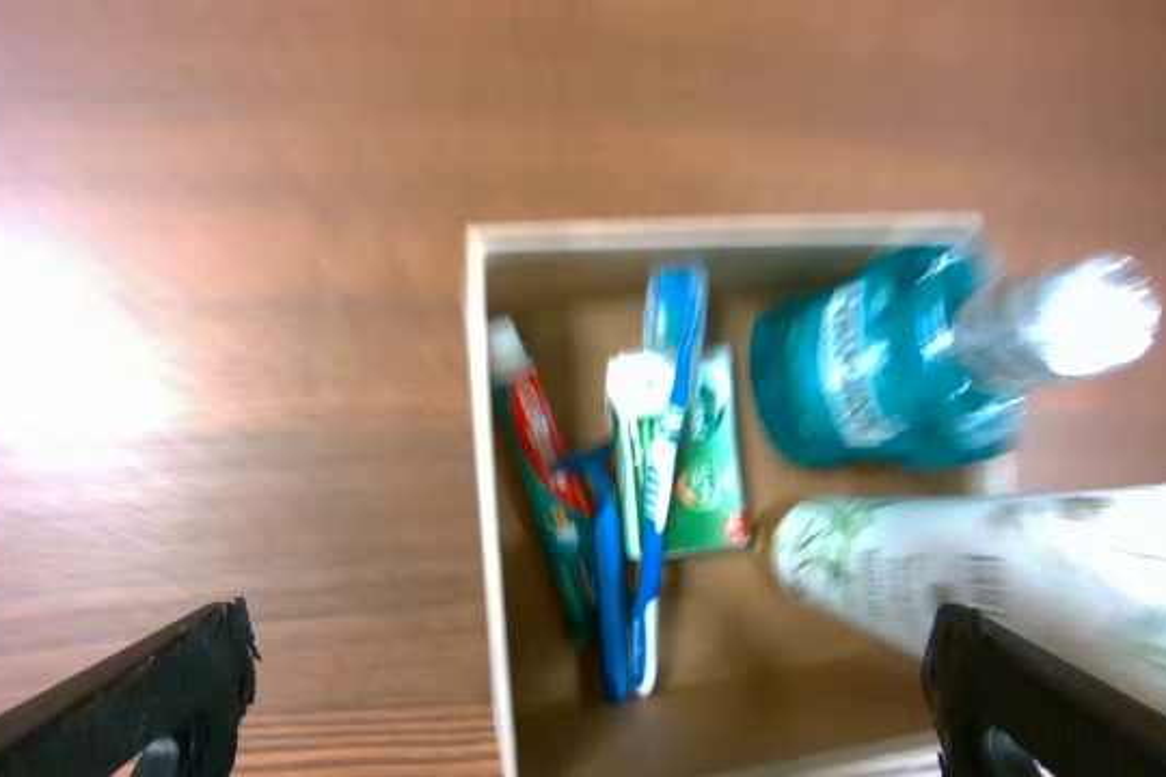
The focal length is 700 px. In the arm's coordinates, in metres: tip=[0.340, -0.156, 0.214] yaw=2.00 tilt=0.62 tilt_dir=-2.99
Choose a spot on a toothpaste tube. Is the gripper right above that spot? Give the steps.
Toothpaste tube: pixel (560, 503)
Where the gripper would land: (493, 530)
Offset right in the picture ≈ 0.028 m
Offset up in the picture ≈ 0.013 m
Picture right, in the arm's axes = (cos(yaw), sin(yaw)) = (cos(2.00), sin(2.00)) = (-0.416, 0.909)
Picture up, in the arm's axes = (-sin(yaw), cos(yaw)) = (-0.909, -0.416)
Move = offset right · picture right + offset up · picture up = 0.028 · (-0.416, 0.909) + 0.013 · (-0.909, -0.416) = (-0.023, 0.020) m
New position = tip + move = (0.340, -0.156) + (-0.023, 0.020) = (0.317, -0.136) m
Distance to move = √((-0.023)² + 0.020²) = 0.030 m
Lined up (within 0.02 m)? 0.030 ≥ 0.02, so no
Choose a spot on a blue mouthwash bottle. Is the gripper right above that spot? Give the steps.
Blue mouthwash bottle: pixel (901, 363)
Where the gripper would land: (493, 530)
Offset right in the picture ≈ 0.127 m
Offset up in the picture ≈ 0.062 m
Picture right, in the arm's axes = (cos(yaw), sin(yaw)) = (cos(2.00), sin(2.00)) = (-0.416, 0.909)
Picture up, in the arm's axes = (-sin(yaw), cos(yaw)) = (-0.909, -0.416)
Move = offset right · picture right + offset up · picture up = 0.127 · (-0.416, 0.909) + 0.062 · (-0.909, -0.416) = (-0.109, 0.090) m
New position = tip + move = (0.340, -0.156) + (-0.109, 0.090) = (0.231, -0.066) m
Distance to move = √((-0.109)² + 0.090²) = 0.141 m
Lined up (within 0.02 m)? 0.141 ≥ 0.02, so no
